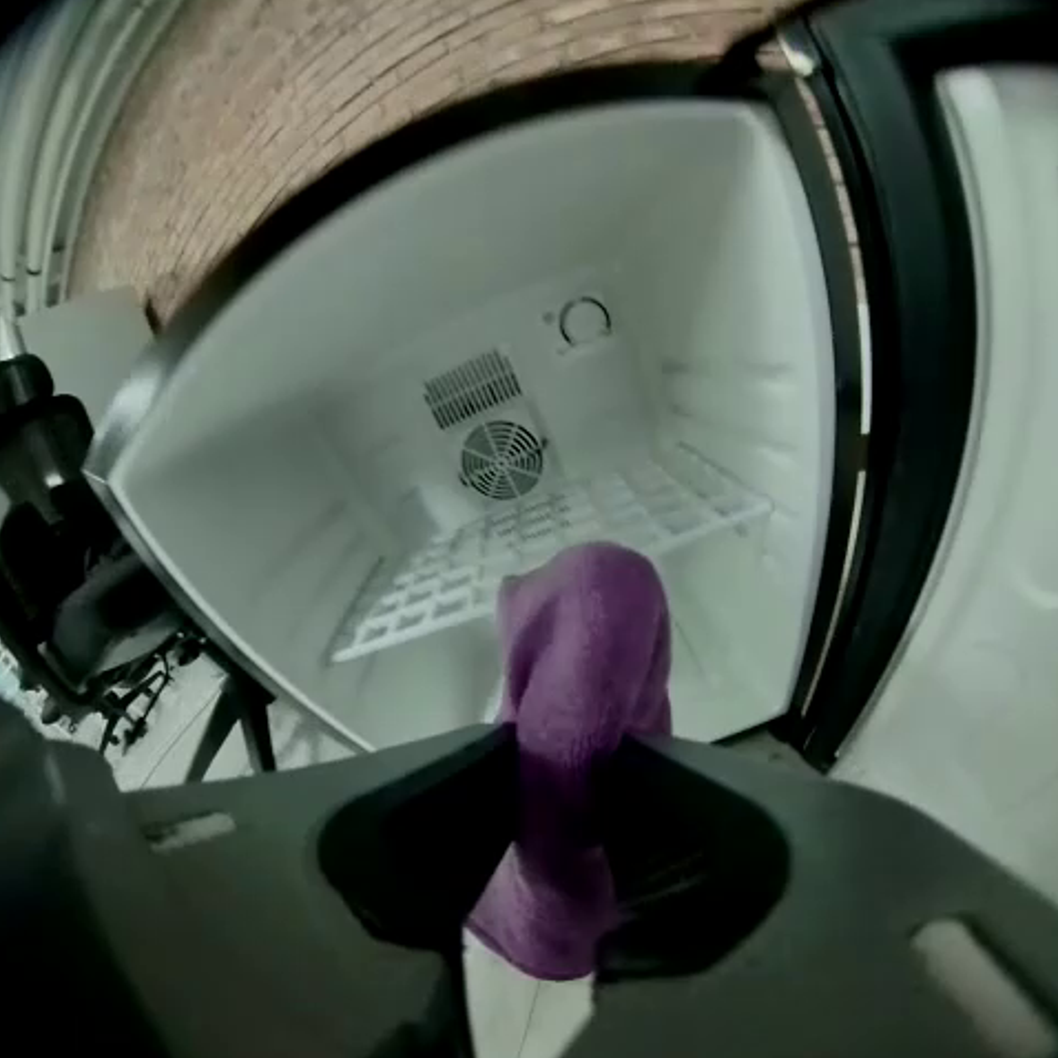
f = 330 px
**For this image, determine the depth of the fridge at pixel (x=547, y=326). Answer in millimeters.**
255 mm

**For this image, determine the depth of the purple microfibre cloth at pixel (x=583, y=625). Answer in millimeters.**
92 mm

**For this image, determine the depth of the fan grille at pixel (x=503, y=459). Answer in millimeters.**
316 mm

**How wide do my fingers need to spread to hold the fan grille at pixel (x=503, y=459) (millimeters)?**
81 mm

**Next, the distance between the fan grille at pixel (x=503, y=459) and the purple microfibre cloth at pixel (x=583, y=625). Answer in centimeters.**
26.0 cm

